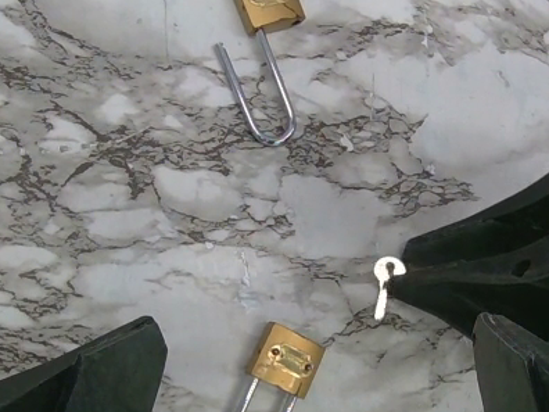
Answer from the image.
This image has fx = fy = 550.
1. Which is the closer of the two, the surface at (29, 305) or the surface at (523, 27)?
surface at (29, 305)
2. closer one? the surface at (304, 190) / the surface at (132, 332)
surface at (132, 332)
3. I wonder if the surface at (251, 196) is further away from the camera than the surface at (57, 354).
yes
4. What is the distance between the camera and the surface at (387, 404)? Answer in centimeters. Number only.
26.9
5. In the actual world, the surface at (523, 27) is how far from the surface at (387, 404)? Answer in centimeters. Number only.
25.9
